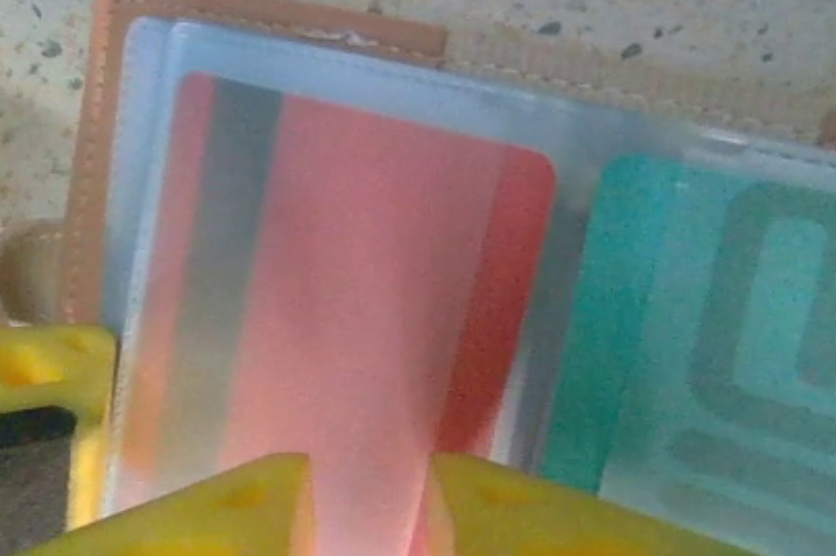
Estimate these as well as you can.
The arm's lateral step to align the jaws with the teal card at x=787, y=373 is 4.1 centimeters right.
Only counting the approach direction, the red card at x=354, y=251 is forward of the fingertip plane by 2.0 centimeters.
In my own camera frame, to point at the red card at x=354, y=251 I have to go up.
